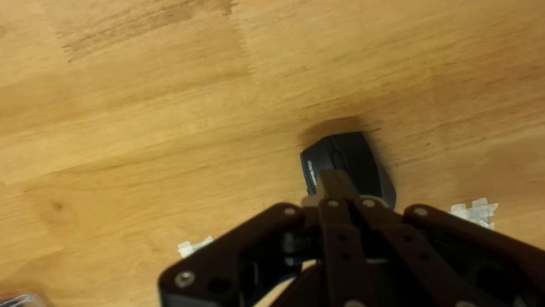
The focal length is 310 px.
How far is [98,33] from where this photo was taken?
0.23 meters

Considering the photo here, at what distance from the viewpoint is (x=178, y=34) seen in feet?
0.76

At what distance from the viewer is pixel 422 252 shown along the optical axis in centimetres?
9.1

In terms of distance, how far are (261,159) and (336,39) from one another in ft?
0.37

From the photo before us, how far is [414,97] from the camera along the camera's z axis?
0.24m

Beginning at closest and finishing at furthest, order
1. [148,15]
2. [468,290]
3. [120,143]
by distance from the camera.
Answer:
[468,290] < [148,15] < [120,143]

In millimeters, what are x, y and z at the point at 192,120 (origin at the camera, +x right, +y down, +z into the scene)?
(-67, -28, 255)

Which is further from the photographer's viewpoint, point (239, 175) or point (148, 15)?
point (239, 175)

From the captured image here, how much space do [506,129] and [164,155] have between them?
0.931 feet

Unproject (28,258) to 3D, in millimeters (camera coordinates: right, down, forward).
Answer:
(-245, 103, 313)

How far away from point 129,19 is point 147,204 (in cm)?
15.5

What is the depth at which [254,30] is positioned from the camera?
228 millimetres

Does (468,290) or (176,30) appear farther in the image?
(176,30)

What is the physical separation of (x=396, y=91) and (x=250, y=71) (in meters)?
0.11

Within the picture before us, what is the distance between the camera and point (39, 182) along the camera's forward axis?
280 millimetres

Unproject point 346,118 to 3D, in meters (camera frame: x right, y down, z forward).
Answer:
(0.059, -0.029, 0.252)

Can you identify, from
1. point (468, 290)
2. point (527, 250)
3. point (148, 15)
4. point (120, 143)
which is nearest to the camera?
point (468, 290)

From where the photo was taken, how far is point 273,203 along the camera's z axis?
28.4 centimetres

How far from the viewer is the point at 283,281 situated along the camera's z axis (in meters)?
0.12

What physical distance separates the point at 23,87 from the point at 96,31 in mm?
79

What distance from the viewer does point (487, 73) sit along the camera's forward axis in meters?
0.24

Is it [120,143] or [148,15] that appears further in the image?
[120,143]

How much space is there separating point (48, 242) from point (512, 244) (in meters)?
0.36
